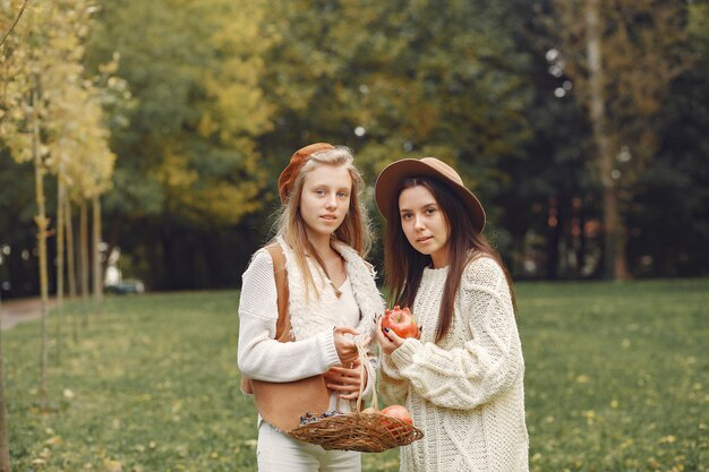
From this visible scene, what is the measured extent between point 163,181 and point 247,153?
3457mm

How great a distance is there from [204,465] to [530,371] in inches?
220

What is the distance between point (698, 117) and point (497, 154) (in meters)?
7.64

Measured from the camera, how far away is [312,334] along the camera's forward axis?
320 cm

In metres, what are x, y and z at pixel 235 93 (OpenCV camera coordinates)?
(-3.97, -4.74, 28.78)

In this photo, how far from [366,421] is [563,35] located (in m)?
29.7

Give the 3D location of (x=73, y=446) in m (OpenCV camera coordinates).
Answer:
(-2.22, 1.66, 6.82)

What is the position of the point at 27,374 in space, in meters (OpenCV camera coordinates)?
(-4.08, 1.72, 10.80)

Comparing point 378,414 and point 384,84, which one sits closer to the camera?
point 378,414

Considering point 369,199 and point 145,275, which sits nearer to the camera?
point 369,199

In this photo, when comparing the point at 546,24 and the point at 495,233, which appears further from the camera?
the point at 546,24

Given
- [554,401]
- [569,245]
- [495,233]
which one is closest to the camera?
[495,233]

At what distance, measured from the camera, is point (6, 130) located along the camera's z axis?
21.1 ft

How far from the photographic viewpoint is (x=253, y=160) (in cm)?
3095

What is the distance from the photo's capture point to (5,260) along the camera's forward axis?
43875 millimetres

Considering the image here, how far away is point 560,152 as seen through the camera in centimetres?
3309

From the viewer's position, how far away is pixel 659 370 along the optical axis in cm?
1077

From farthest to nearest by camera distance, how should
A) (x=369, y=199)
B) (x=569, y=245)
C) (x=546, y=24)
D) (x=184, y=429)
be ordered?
(x=569, y=245)
(x=546, y=24)
(x=369, y=199)
(x=184, y=429)

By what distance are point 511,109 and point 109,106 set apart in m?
14.0

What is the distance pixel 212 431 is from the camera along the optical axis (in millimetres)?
7461

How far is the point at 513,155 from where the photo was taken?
3378 centimetres

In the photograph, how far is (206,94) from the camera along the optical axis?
28.9m

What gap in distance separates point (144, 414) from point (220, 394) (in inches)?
48.5
